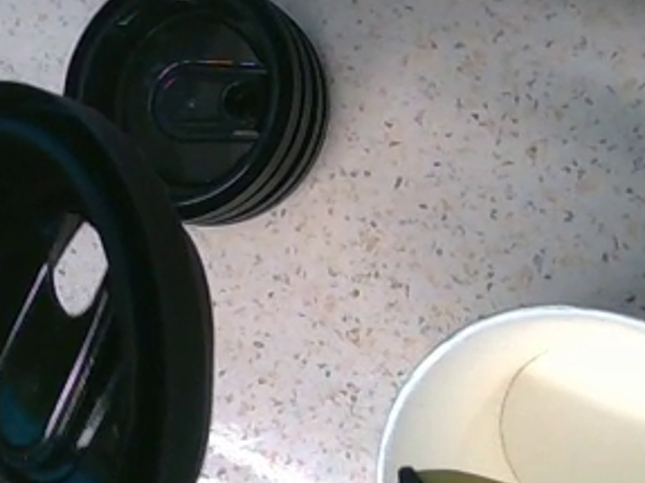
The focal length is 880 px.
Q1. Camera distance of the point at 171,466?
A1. ~11.1cm

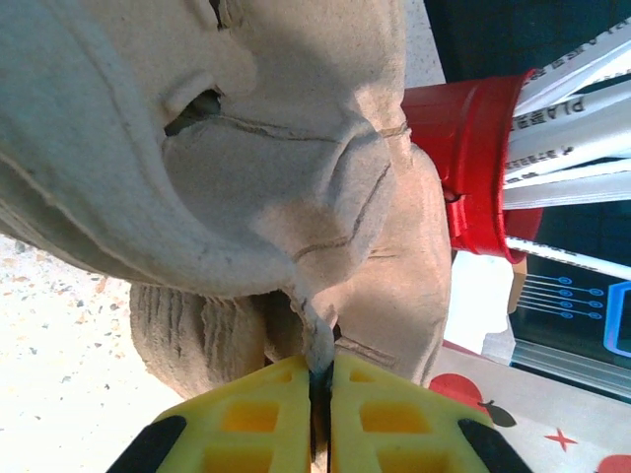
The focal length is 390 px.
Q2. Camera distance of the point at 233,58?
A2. ~10.3cm

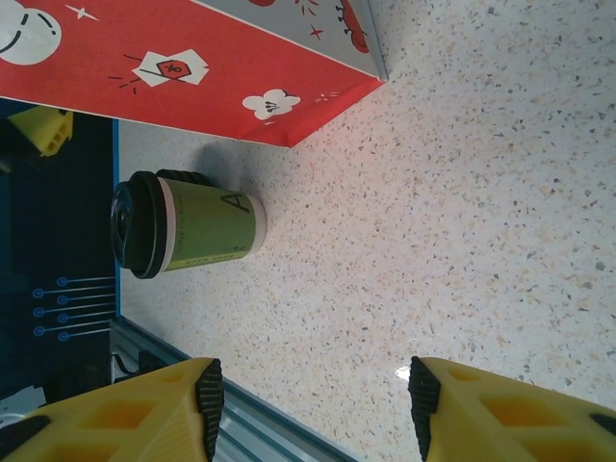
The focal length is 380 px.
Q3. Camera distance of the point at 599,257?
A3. ~16.9cm

